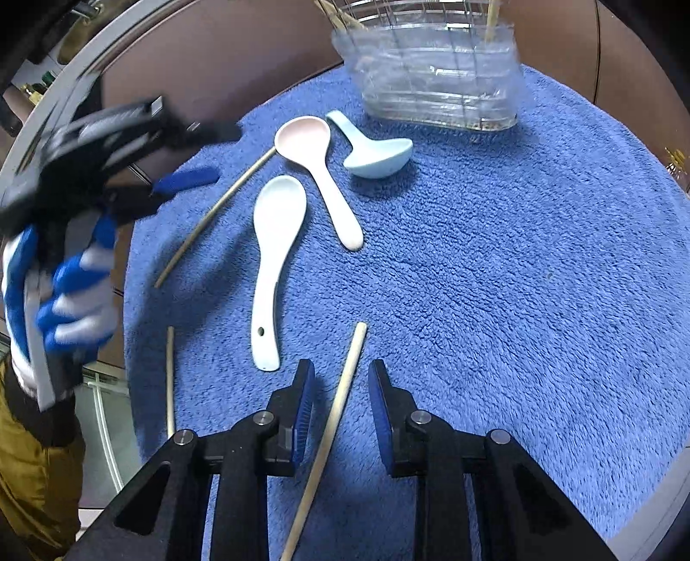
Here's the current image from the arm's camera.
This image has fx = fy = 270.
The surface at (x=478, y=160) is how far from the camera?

about 15.8 centimetres

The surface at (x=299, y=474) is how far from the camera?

about 12.1 centimetres

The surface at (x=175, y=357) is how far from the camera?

about 18.4 centimetres

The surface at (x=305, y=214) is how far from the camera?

about 17.5 centimetres

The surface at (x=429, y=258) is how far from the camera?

about 14.4 centimetres

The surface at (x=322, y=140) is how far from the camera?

about 20.4 centimetres

